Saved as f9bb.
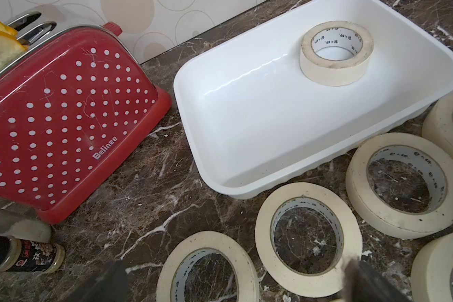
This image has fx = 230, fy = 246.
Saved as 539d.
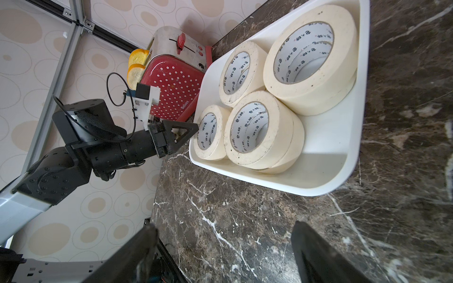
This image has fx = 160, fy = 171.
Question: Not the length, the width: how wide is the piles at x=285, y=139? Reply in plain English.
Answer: 130 mm wide.

